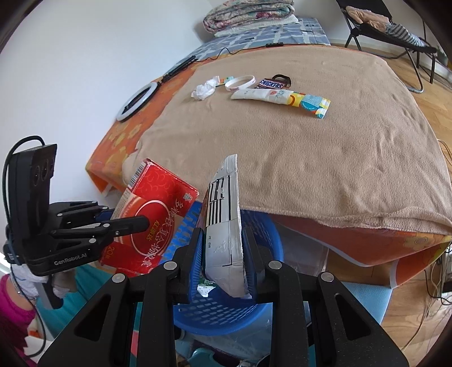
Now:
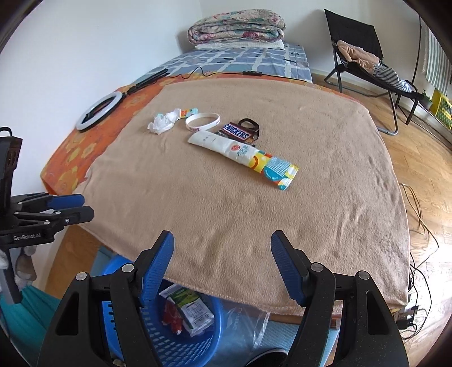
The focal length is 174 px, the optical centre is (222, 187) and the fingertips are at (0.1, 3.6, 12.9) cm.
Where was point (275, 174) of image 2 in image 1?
[311, 106]
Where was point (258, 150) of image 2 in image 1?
[293, 91]
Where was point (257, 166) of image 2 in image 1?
[295, 102]
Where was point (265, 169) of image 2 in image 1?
[301, 103]
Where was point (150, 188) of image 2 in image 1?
[203, 137]
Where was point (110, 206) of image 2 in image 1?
[164, 160]
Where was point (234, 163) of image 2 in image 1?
[275, 105]
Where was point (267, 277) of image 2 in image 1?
[322, 189]
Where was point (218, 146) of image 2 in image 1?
[258, 95]
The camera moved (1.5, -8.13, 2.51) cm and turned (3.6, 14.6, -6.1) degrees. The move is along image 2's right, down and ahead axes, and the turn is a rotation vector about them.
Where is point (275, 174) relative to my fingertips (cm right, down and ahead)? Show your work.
In image 1: (311, 106)
Lens distortion: too large to triangulate
Depth by eye ≈ 23.5 cm
Right of the camera ≈ 7.4 cm
Down from the camera ≈ -1.8 cm
Offset = (right, down, depth) − fingertips = (7.4, -1.8, 23.5) − (0.1, 3.6, 12.9) = (7.3, -5.4, 10.6) cm
Would the fingertips close on that exact spot? no
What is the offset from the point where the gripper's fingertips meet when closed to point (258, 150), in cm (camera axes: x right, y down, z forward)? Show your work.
In image 1: (293, 91)
Lens distortion: too large to triangulate
Depth by eye ≈ 25.9 cm
Right of the camera ≈ 5.6 cm
Down from the camera ≈ -5.8 cm
Offset = (right, down, depth) − fingertips = (5.6, -5.8, 25.9) − (0.1, 3.6, 12.9) = (5.5, -9.4, 13.0) cm
Would the fingertips close on that exact spot? no
